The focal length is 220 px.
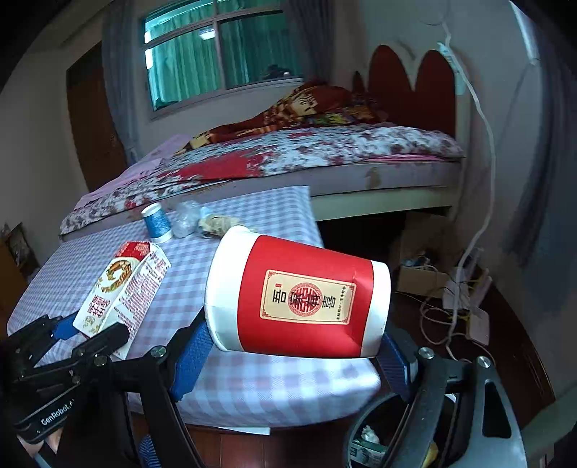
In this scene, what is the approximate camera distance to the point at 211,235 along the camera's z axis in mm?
444

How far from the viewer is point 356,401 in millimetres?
205

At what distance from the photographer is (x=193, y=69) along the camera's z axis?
1.438 metres

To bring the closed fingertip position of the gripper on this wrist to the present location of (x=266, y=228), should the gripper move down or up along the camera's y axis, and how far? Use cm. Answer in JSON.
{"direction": "up", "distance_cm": 7.5}

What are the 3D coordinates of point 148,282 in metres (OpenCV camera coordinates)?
(-0.121, 0.029, 0.160)

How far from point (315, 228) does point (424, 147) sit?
561 mm

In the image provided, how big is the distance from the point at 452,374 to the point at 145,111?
2.554m

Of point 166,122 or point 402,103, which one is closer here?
point 402,103

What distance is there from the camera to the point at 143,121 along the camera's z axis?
5.228ft

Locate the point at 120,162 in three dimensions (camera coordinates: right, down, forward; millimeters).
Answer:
(-1793, -908, 1701)

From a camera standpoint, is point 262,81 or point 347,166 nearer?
point 347,166

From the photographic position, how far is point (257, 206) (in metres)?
0.520

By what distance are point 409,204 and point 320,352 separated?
821mm

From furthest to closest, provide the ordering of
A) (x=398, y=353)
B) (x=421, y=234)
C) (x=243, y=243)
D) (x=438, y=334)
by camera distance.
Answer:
(x=421, y=234), (x=438, y=334), (x=243, y=243), (x=398, y=353)

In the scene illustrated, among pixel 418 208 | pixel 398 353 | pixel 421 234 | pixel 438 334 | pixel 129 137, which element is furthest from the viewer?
pixel 129 137

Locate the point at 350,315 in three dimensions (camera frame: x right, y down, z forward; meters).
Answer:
(0.025, 0.028, 0.087)

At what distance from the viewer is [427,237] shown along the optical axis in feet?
2.758

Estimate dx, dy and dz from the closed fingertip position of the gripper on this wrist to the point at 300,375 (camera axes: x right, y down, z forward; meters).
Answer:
(0.009, 0.087, 0.061)

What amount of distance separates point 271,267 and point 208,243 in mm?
362

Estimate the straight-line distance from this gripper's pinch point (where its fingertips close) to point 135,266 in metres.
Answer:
0.132

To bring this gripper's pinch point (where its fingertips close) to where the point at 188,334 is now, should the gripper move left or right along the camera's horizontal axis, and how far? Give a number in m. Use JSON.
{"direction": "left", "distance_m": 0.044}

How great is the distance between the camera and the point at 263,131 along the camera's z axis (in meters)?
1.270

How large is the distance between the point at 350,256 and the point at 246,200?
1.632ft

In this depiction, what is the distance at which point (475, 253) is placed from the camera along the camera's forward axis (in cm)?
69.2

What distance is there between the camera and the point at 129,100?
1.340 m

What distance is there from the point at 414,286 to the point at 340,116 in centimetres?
105.6

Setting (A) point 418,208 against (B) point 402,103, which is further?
(B) point 402,103
